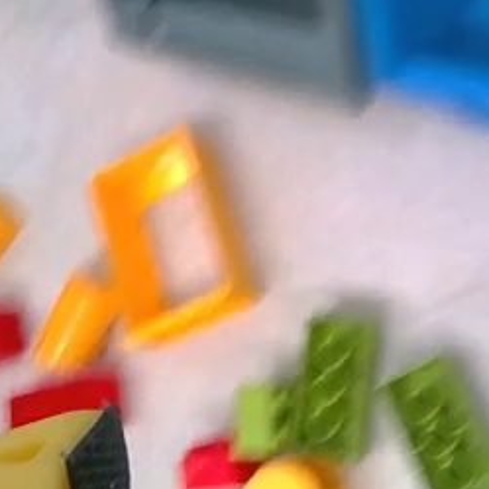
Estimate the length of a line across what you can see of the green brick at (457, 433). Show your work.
True size ≈ 3.3 cm
Edge pixels: (413, 452), (484, 422)
Apparent size = sqrt((484 - 413)^2 + (452 - 422)^2) = 77 px
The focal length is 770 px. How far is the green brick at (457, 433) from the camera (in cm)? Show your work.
Depth = focal length * true size / apparent size = 770 * 3.3 / 77 = 33.0 cm
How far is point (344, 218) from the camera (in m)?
0.395
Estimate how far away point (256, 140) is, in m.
0.428
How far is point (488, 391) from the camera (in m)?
0.346
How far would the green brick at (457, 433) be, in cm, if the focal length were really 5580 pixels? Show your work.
Depth = focal length * true size / apparent size = 5580 * 3.3 / 77 = 239.1 cm
